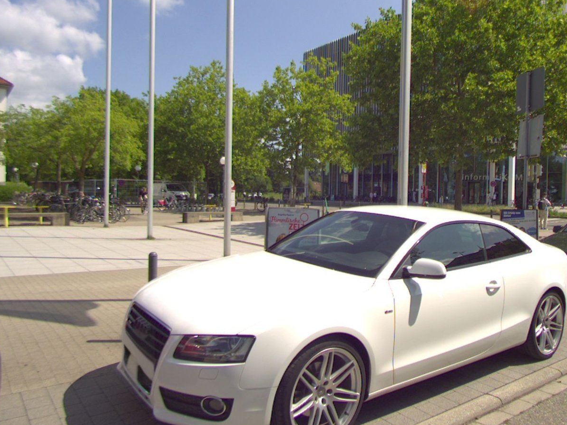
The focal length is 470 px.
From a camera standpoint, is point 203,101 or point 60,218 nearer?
point 60,218

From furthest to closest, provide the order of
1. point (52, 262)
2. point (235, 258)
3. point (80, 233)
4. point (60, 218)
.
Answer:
point (60, 218), point (80, 233), point (52, 262), point (235, 258)

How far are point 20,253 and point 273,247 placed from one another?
9.45 m

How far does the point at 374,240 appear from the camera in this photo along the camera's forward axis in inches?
197

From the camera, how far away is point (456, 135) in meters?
17.4

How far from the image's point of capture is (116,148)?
22796 mm

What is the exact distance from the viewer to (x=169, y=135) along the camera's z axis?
1717 inches

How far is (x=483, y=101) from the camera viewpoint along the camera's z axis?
17.6 metres

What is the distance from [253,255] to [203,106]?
44364mm

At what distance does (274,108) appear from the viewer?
1155 inches

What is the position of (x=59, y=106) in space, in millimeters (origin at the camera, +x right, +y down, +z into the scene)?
(-10990, -5063, 24329)

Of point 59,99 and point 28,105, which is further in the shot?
point 28,105

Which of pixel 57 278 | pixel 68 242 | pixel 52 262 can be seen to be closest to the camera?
pixel 57 278

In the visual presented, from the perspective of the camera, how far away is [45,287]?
298 inches

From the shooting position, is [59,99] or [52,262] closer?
[52,262]

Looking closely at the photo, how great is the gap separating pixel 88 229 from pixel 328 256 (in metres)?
16.2

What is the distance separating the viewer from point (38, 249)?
12.5 meters

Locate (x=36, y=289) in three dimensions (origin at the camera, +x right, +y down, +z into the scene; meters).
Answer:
(-3.61, 1.09, 7.32)

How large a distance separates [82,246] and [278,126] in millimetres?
19581

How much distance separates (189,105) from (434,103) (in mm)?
26506

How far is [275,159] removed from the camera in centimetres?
3260

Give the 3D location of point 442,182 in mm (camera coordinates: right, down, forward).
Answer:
(24233, -4359, 69876)

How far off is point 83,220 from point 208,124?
17.0 m
